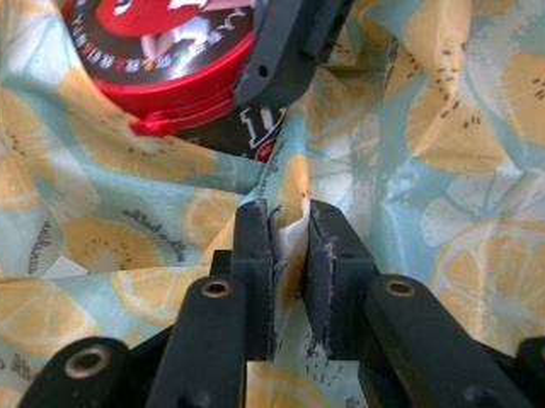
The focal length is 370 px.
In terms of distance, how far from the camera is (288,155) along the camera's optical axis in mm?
98

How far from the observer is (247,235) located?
0.08 m

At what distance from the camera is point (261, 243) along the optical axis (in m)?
0.08

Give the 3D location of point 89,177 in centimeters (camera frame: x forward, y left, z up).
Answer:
(9.4, 4.8, 0.7)

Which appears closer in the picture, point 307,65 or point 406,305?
point 406,305

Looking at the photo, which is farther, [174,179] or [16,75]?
[174,179]

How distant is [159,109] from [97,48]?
0.02 metres

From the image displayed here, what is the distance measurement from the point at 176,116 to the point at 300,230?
39mm

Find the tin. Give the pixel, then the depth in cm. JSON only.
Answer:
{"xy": [150, 58], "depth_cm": 8.1}

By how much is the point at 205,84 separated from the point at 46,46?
3.7 cm

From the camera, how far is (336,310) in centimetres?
7.3

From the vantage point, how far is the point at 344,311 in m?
0.07

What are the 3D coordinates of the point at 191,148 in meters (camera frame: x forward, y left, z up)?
(0.104, 0.023, 0.016)

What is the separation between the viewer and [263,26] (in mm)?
79

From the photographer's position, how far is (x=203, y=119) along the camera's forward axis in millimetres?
86

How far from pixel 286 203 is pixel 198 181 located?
34 millimetres

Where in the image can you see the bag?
(447, 153)

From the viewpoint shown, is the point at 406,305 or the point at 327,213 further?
the point at 327,213

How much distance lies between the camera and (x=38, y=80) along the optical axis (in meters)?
0.08
